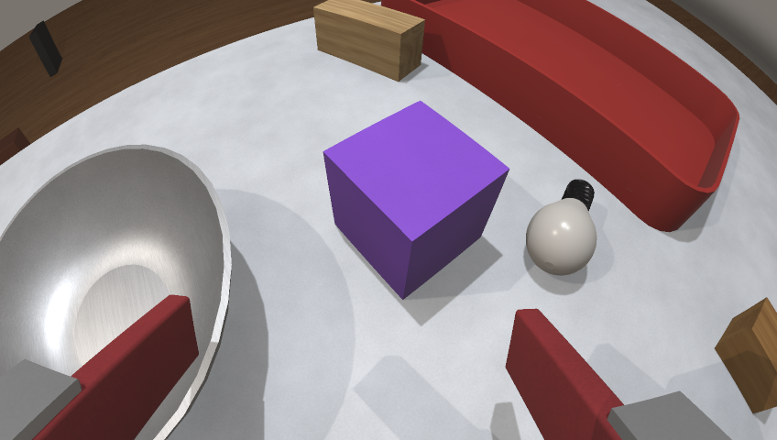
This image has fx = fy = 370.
Which gripper-frame move puts the fingers right at the block at x=370, y=36? Answer in centimetres. -> 0.3cm to the right, 13.3cm up and 17.9cm forward.
In this picture, how far from the camera is the block at x=752, y=355? Answer in centimetres. -> I'd estimate 12.4cm.
Would you need to slide right to line up with the bulb? Yes or no? -> yes
gripper to the block at x=411, y=193 move?? left right up down fwd back
Answer in centimetres. -> Head 2.1cm to the right, 3.4cm up and 4.7cm forward.
